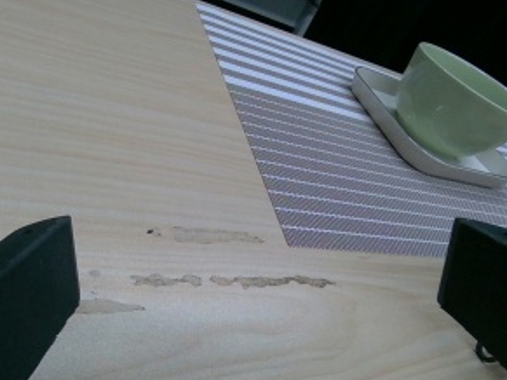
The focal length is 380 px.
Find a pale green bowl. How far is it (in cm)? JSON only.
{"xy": [462, 114], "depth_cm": 30.8}
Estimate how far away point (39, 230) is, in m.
0.07
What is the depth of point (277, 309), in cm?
16.3
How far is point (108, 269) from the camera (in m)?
0.14
